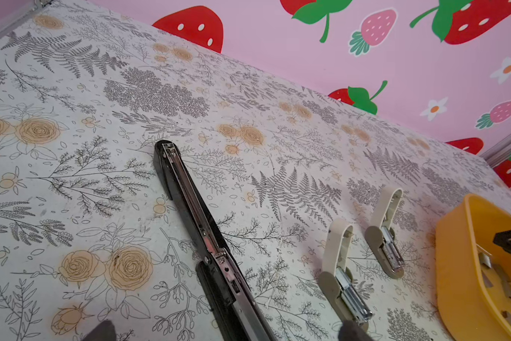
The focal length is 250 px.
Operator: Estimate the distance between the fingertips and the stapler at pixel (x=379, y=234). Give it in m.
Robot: ~0.316 metres
